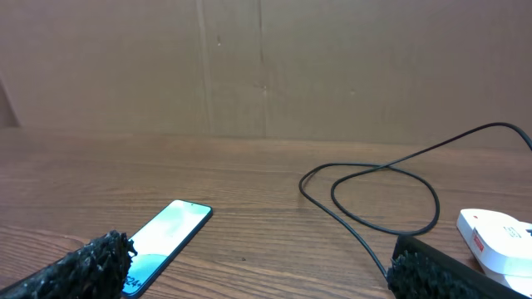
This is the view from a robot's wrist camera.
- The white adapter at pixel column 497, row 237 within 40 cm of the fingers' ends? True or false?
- True
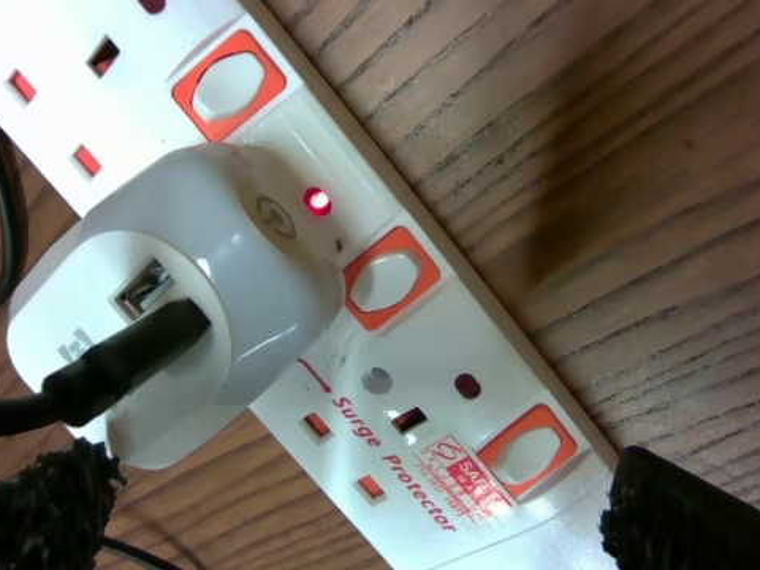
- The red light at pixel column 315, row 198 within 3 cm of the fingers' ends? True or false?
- False
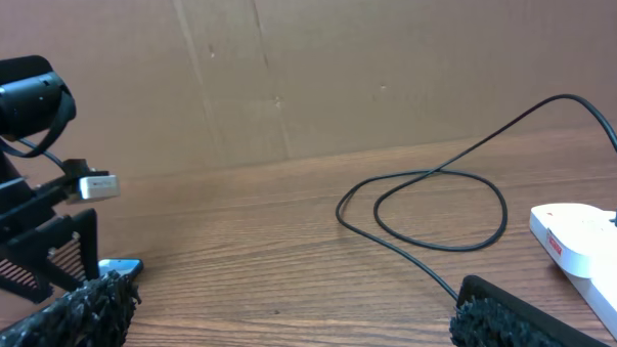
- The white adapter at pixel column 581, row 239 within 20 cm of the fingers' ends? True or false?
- False
